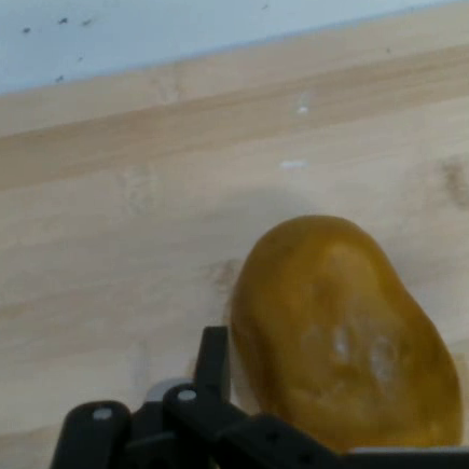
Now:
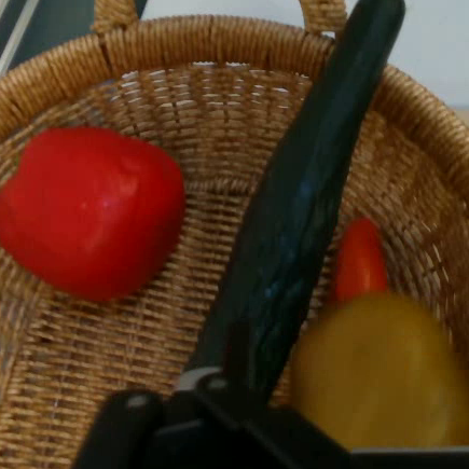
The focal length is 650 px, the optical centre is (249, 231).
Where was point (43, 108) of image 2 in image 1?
out of view
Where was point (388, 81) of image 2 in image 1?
out of view
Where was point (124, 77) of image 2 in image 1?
out of view
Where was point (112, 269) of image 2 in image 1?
out of view
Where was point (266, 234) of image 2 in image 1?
out of view
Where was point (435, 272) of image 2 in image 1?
out of view
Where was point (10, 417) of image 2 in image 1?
out of view
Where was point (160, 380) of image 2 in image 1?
out of view
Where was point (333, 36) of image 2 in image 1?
out of view
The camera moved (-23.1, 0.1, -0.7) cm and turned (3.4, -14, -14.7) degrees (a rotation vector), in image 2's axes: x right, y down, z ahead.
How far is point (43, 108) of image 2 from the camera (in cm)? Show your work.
Match in image 1: out of view, so can't triangulate
Estimated depth ≈ 29.5 cm
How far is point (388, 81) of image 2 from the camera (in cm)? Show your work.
Match in image 1: out of view, so can't triangulate
Estimated depth ≈ 25.4 cm
